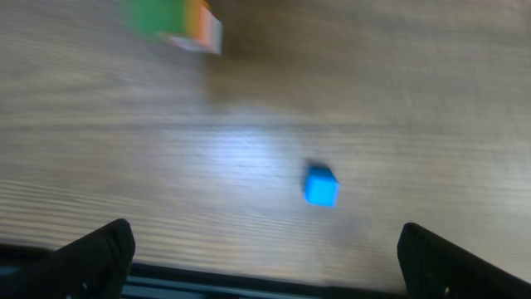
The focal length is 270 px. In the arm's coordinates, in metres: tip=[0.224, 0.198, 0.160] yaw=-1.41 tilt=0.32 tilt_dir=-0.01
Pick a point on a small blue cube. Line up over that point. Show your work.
Small blue cube: pixel (320, 187)
Where the gripper would land: (269, 130)
Gap right in the picture ≈ 0.048 m
Gap up in the picture ≈ -0.052 m
Picture right, in the arm's axes = (cos(yaw), sin(yaw)) = (cos(-1.41), sin(-1.41)) = (0.160, -0.987)
Picture up, in the arm's axes = (-sin(yaw), cos(yaw)) = (0.987, 0.160)
Move = gap right × picture right + gap up × picture up = 0.048 × (0.160, -0.987) + (-0.052) × (0.987, 0.160) = (-0.044, -0.056) m
Goal = tip + move = (0.224, 0.198) + (-0.044, -0.056) = (0.180, 0.142) m
Distance to move = √((-0.044)² + (-0.056)²) = 0.071 m
Already lined up (within 0.02 m)? 0.071 ≥ 0.02, so no
